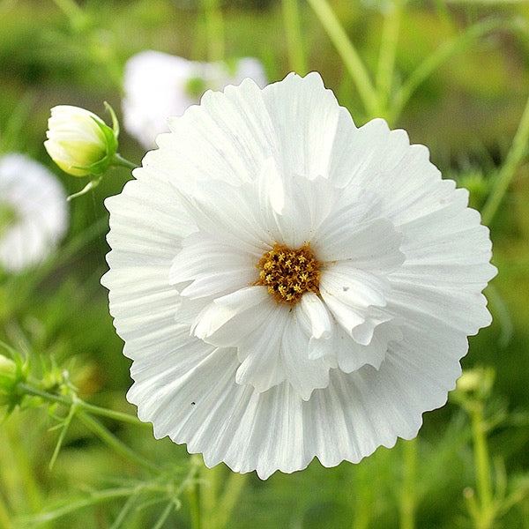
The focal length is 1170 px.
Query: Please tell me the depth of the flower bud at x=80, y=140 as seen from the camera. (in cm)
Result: 22.2 cm
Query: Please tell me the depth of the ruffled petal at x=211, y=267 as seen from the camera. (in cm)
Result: 19.8 cm
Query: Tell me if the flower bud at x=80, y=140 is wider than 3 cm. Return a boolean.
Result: False
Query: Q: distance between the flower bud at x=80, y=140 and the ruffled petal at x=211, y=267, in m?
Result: 0.042 m
